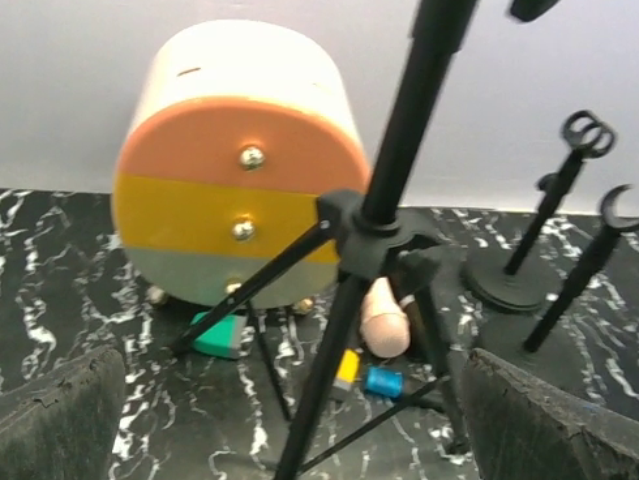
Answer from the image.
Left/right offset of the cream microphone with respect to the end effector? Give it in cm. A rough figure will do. right 9
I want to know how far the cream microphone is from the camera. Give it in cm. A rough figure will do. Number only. 59
